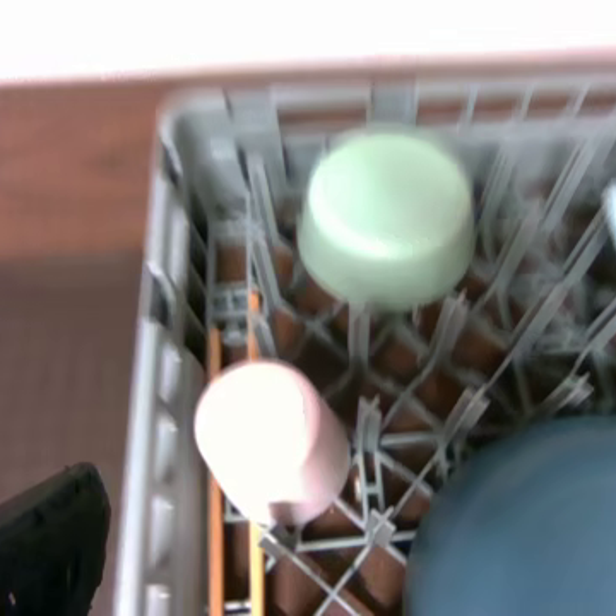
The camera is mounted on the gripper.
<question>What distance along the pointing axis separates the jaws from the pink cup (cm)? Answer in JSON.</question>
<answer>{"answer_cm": 13}</answer>
